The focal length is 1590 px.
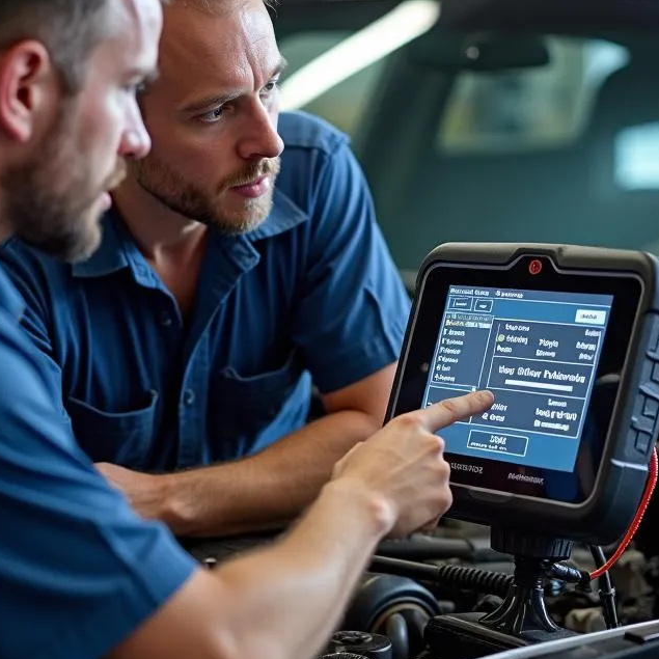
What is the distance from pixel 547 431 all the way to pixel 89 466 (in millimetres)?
529

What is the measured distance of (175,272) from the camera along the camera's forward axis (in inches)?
90.7

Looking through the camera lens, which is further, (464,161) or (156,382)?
(464,161)

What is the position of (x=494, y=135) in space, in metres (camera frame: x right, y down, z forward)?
(0.33, -0.39, 3.18)

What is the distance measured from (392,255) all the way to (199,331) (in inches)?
27.3

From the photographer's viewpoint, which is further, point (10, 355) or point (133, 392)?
point (133, 392)

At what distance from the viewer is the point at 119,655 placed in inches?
49.9

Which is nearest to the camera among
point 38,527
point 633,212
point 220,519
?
point 38,527

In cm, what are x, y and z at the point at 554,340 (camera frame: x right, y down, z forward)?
(24, 1, 167)

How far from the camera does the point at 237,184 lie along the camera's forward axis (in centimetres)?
213

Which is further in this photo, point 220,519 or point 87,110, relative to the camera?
point 220,519

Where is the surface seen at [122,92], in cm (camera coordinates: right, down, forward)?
(-19, -22, 144)

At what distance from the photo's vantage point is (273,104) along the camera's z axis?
218 centimetres

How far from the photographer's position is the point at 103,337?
2.23 m

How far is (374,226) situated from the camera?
2446 mm

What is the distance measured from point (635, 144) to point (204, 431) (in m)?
1.03

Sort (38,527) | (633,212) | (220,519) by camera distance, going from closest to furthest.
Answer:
(38,527) < (220,519) < (633,212)

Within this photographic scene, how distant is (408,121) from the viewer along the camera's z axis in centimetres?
324

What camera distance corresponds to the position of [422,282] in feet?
6.01

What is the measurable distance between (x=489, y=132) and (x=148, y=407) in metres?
1.23

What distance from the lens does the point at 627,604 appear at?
87.9 inches

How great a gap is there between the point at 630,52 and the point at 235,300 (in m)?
0.97

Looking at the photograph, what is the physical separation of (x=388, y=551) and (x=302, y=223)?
497 millimetres
